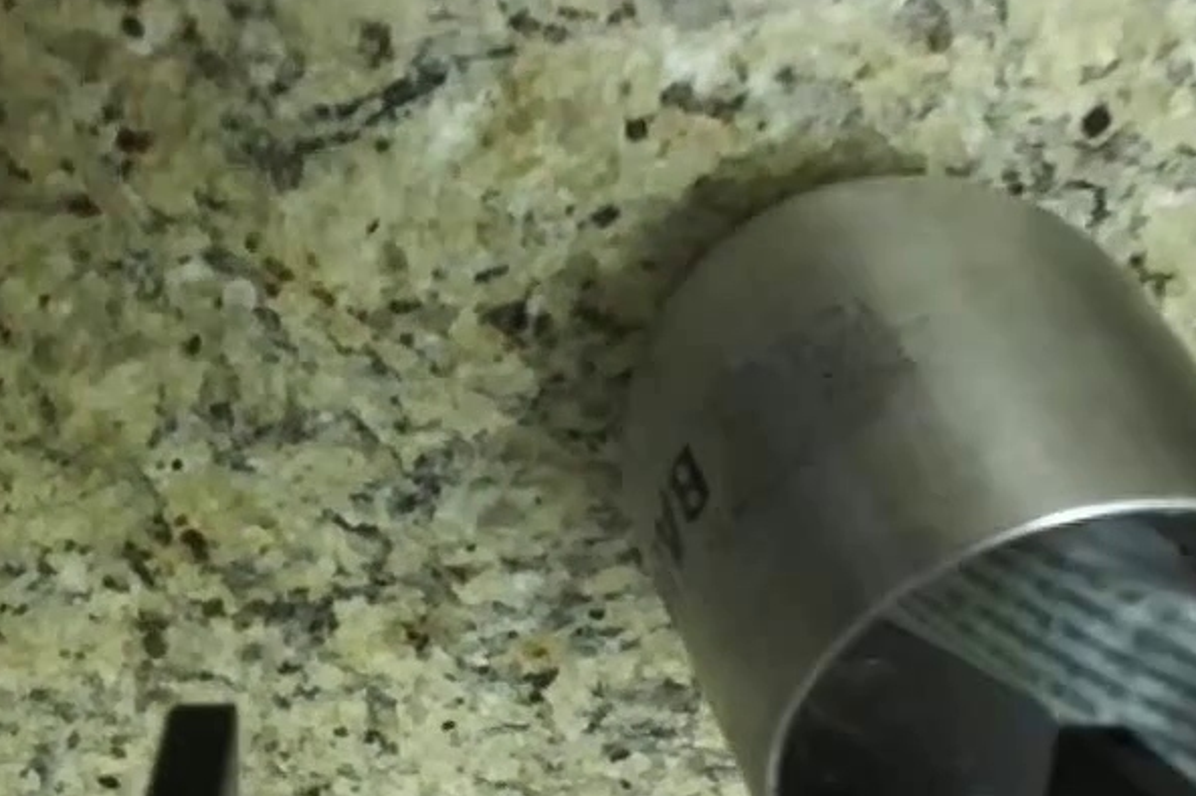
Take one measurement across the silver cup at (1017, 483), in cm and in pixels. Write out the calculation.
Real size ~ 8.8 cm
Endpoints: (715, 712), (1188, 355)
Apparent size = sqrt((1188 - 715)**2 + (712 - 355)**2) = 593 px
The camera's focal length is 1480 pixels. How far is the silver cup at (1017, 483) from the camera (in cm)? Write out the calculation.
Depth = focal length * real size / apparent size = 1480 * 8.8 / 593 = 22.0 cm
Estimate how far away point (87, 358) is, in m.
0.274
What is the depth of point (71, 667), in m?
0.322
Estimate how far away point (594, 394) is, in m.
0.284
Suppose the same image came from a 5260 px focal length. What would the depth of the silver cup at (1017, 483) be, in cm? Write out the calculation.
Depth = focal length * real size / apparent size = 5260 * 8.8 / 593 = 78.1 cm
